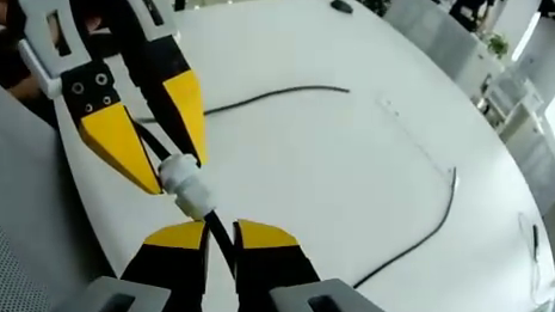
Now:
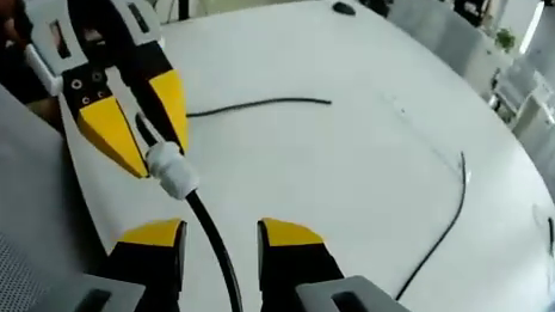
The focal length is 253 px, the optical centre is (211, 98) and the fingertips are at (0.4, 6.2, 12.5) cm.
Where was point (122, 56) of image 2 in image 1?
[131, 53]
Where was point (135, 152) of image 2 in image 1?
[146, 167]
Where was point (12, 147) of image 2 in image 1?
[7, 148]
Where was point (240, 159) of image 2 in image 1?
[237, 158]
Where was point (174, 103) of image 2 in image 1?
[191, 108]
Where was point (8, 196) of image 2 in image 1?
[5, 200]
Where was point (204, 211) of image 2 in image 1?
[218, 224]
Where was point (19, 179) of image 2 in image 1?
[15, 182]
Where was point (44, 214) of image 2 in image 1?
[40, 213]
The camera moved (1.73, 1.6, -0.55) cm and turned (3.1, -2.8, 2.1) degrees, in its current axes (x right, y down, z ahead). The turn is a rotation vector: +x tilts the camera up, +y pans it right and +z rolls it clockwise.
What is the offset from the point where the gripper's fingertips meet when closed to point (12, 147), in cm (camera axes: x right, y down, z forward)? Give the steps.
Same point in image 1: (7, 148)
Lens distortion: too large to triangulate
Depth by eye ≈ 23.0 cm
Right of the camera ≈ -24.0 cm
Down from the camera ≈ 5.8 cm
From the fingertips = (right, down, depth) − fingertips = (-24.0, 5.8, 23.0) − (0.4, 6.2, 12.5) = (-24.4, -0.4, 10.5) cm
Would the fingertips close on that exact spot? no
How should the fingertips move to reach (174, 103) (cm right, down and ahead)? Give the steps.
Same point in image 1: (191, 108)
Lens distortion: small
With the camera's turn undone = (191, 108) rotated by (-3.1, 2.8, -2.1) degrees = (204, 122)
Shift in x = 204 − 174 = 30 px
Pixels from centre = 204 − 211 = -7 px
Depth = (focal length × move right − pixels from centre × move ahead) ÷ shift = (253 × 1.73 − (-7) × (-0.55)) ÷ 30 = (437.69 − 3.85) ÷ 30 = 433.84 ÷ 30 = 14.5 cm
Right of the camera = (x − centre x) × depth ÷ focal length = (174 − 211) × 14.5 ÷ 253 = -2.1 cm
Down from the camera = (y − centre y) × depth ÷ focal length = (103 − 98) × 14.5 ÷ 253 = 0.3 cm
From the fingertips = (right, down, depth) − fingertips = (-2.1, 0.3, 14.5) − (0.4, 6.2, 12.5) = (-2.5, -5.9, 2.0) cm
Would the fingertips close on that exact spot? no
